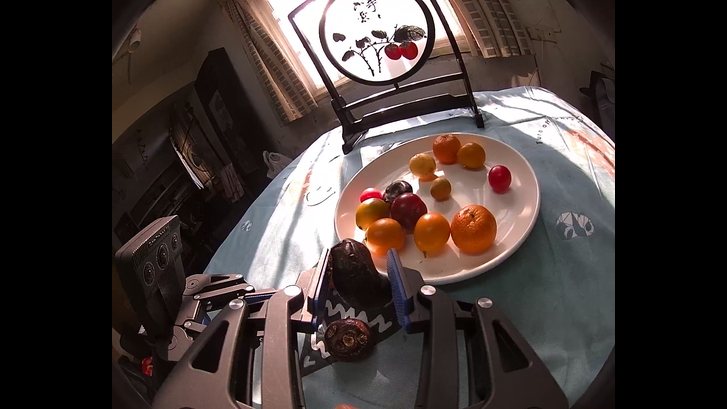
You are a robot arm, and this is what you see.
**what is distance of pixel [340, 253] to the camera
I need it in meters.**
about 0.098m

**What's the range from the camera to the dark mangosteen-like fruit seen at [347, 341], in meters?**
about 0.135m

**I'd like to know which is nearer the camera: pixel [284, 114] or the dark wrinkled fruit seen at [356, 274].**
the dark wrinkled fruit seen at [356, 274]

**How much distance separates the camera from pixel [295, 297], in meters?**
about 0.074m

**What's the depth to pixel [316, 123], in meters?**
about 1.293m

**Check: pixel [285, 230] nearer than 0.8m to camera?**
yes

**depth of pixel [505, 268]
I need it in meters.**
about 0.130m

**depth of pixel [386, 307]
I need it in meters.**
about 0.166m

